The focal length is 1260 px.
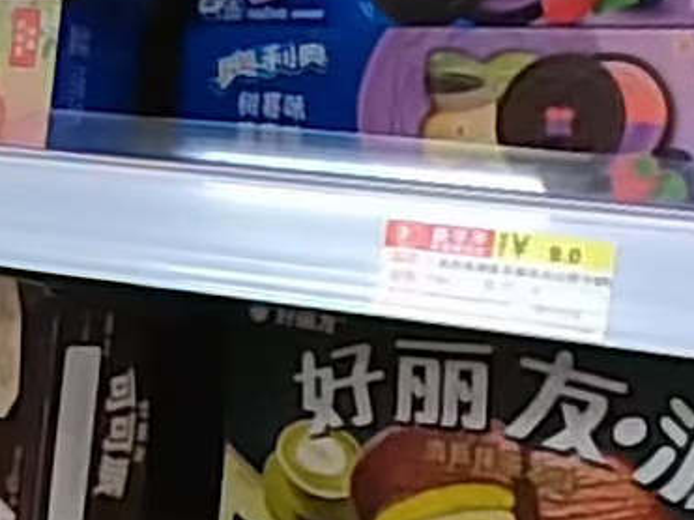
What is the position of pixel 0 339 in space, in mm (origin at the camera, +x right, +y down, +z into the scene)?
(-124, 29, 444)

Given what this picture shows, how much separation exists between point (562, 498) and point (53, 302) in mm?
177

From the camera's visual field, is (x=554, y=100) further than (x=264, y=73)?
No

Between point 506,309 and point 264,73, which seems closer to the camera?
point 506,309

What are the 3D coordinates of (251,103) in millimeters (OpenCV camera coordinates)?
(-34, -56, 449)

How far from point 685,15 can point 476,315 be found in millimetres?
104

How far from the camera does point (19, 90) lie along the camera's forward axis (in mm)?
417

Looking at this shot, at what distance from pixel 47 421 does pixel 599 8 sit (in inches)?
8.79

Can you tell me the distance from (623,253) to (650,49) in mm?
63

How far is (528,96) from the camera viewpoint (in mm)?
397

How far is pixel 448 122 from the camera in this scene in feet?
1.346

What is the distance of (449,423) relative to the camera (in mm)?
429

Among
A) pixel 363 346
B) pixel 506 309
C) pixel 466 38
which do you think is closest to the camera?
pixel 506 309

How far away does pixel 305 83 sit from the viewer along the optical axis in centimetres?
43.8

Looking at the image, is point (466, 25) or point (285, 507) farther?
point (285, 507)

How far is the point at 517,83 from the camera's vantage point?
39.8 cm

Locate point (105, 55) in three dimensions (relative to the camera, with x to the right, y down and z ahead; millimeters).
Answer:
(-83, -71, 428)

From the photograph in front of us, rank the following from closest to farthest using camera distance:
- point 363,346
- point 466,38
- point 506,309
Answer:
point 506,309
point 466,38
point 363,346

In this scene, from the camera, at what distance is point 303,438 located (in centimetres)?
46.1

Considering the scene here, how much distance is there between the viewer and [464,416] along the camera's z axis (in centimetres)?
42.6

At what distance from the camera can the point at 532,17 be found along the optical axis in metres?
0.397

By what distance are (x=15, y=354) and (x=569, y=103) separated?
0.677 feet

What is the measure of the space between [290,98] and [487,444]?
0.441 ft
